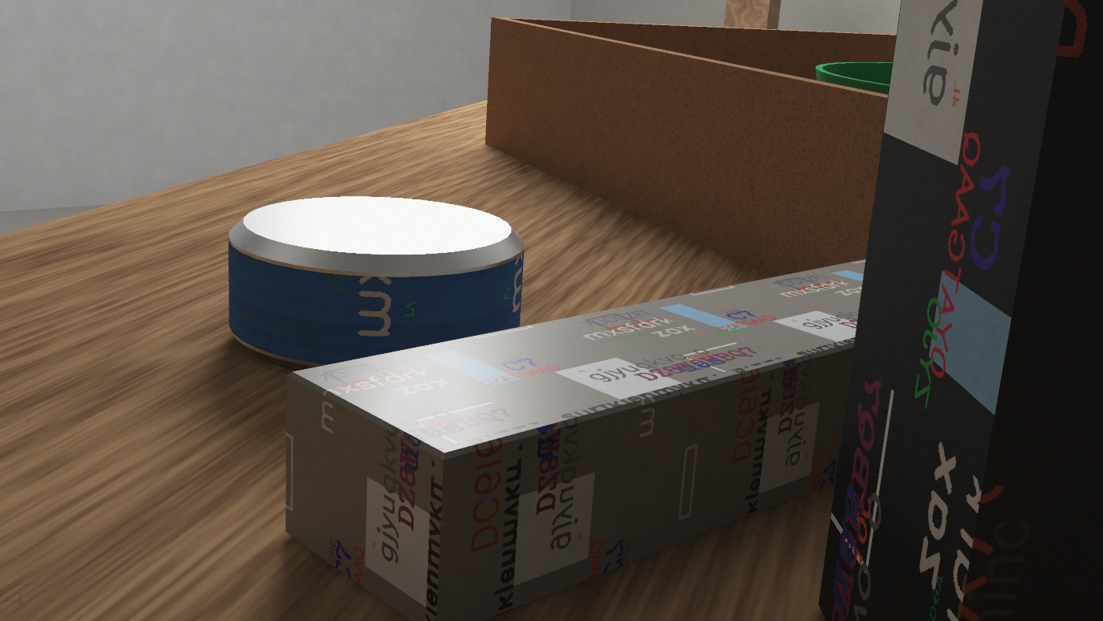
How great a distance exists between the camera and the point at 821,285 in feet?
1.074

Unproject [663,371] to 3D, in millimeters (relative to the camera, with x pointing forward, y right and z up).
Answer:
(251, 23, -12)

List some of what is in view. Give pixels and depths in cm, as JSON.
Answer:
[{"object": "can", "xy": [368, 277], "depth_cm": 32.4}]

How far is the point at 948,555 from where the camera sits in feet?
0.565

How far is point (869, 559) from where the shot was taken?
0.671 feet

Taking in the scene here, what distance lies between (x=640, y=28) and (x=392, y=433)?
0.592 metres

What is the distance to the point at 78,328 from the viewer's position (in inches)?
14.30

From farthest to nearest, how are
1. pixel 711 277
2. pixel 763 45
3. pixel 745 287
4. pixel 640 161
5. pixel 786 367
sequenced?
pixel 763 45
pixel 640 161
pixel 711 277
pixel 745 287
pixel 786 367

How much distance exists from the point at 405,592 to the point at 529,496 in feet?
0.089

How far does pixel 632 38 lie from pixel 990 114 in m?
0.617

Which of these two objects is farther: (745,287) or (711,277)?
(711,277)

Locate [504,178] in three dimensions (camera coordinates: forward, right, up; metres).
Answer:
(0.645, -0.024, 0.068)

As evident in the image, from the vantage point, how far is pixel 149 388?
319 mm

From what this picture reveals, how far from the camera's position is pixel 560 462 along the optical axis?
22.2 centimetres

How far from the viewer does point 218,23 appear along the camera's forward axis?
3.773m

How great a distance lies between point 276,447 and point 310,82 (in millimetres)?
3860

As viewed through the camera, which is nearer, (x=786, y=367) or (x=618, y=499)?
(x=618, y=499)

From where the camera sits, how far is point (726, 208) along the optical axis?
50.3 cm
